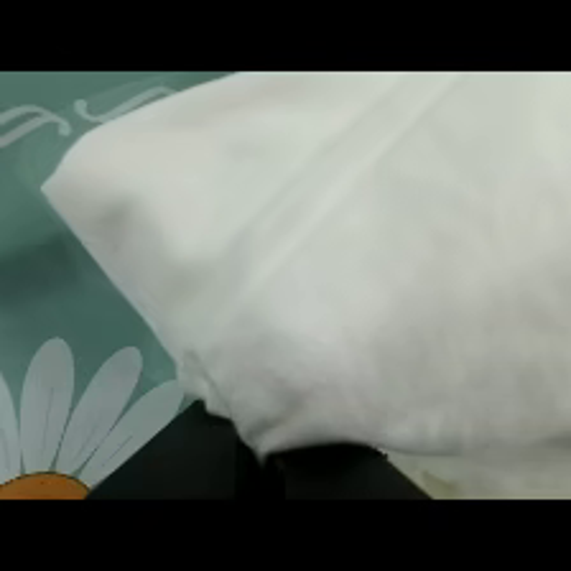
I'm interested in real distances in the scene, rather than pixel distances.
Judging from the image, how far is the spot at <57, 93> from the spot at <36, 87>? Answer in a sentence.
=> The distance separating the spot at <57, 93> and the spot at <36, 87> is roughly 0.2 in.
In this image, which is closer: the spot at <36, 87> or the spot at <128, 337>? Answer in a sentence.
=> Weighing the spot at <36, 87> against the spot at <128, 337> for camera distance, the nearer is the spot at <36, 87>.
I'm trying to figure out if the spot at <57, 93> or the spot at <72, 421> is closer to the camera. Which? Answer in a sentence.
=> When the spot at <57, 93> and the spot at <72, 421> are compared by distance to the camera, the closer is the spot at <57, 93>.
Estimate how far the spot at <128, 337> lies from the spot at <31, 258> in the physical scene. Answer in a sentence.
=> The straight-line distance between the spot at <31, 258> and the spot at <128, 337> is 1.4 in.
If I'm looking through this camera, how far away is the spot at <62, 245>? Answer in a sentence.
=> In camera coordinates, the spot at <62, 245> has a depth of 6.6 in.
